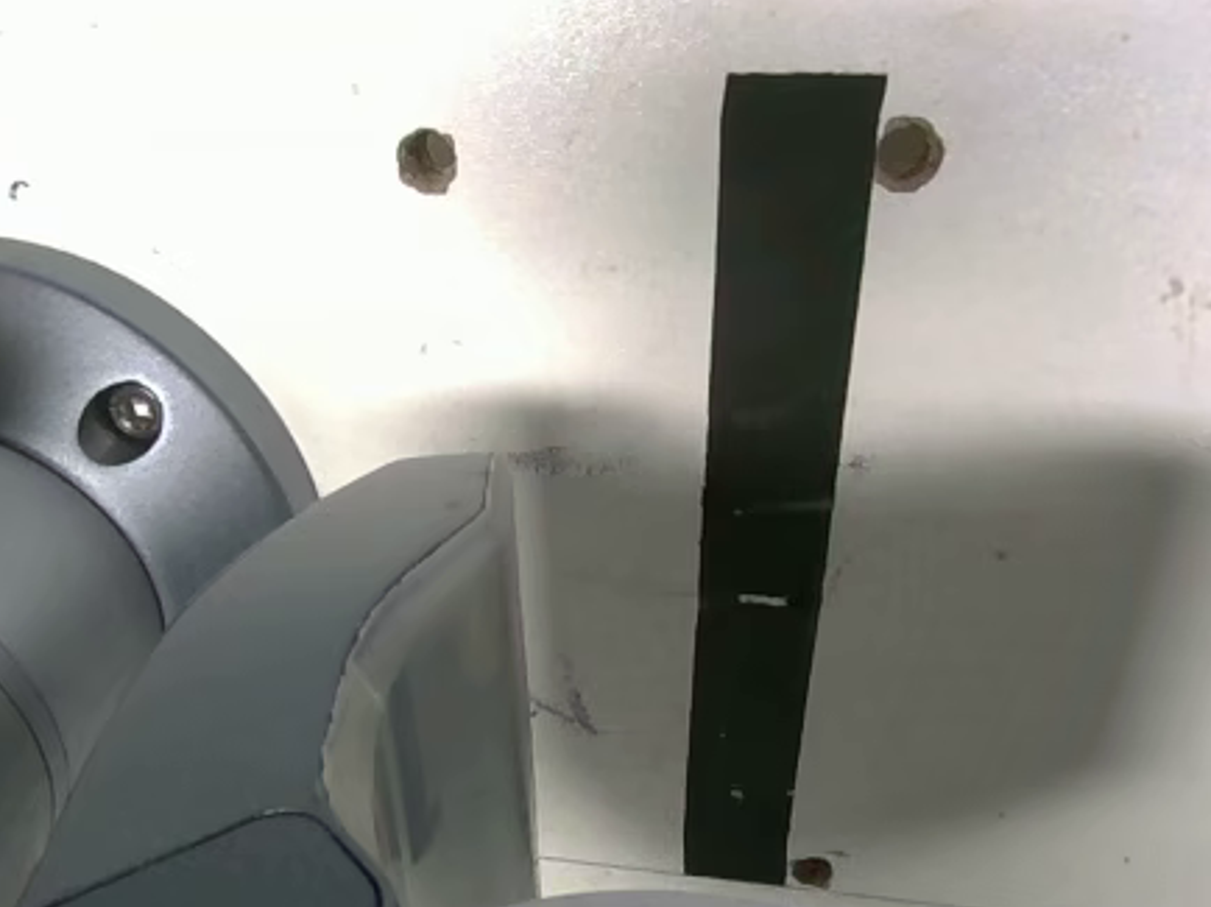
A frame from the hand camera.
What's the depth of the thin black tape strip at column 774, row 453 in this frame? Around 6.6in
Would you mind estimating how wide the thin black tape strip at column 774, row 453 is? Around 0.8in
